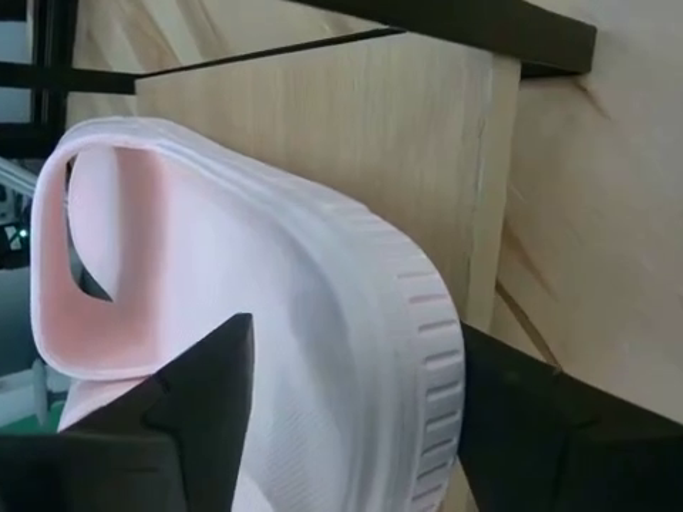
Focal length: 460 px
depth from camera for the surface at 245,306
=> 13.8 cm
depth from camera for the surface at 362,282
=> 8.8 cm
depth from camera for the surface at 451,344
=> 9.0 cm
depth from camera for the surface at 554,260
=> 13.8 cm
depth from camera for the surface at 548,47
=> 10.2 cm
